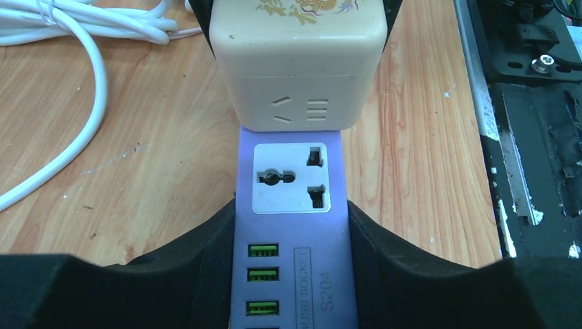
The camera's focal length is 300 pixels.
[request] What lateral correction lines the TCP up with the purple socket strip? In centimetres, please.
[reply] 0.8 centimeters to the right
